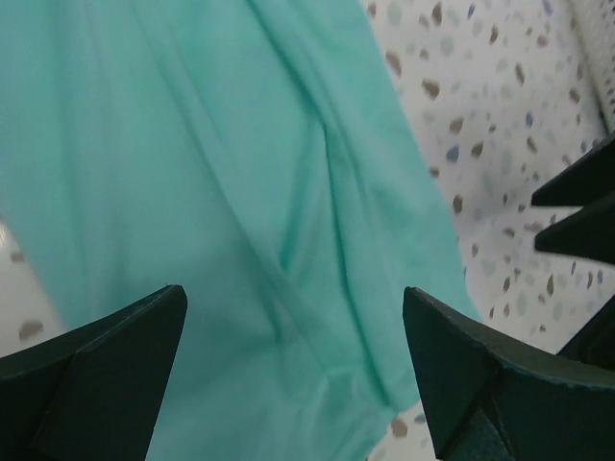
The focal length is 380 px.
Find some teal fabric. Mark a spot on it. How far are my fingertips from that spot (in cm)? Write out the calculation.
Where the fingertips would meet: pixel (293, 295), depth ≈ 14.8 cm
Teal fabric: pixel (221, 149), depth ≈ 22.0 cm
Forward = object depth - fingertip depth = 22.0 - 14.8 = 7.2 cm
Right of the fingertips ≈ -4.6 cm
Down from the fingertips ≈ -7.4 cm
Distance = √(forward² + right² + down²) = √(7.2² + (-4.6)² + (-7.4)²) = 11.3 cm
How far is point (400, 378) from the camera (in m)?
0.254
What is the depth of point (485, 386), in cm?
7.9
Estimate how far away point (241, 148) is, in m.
0.226
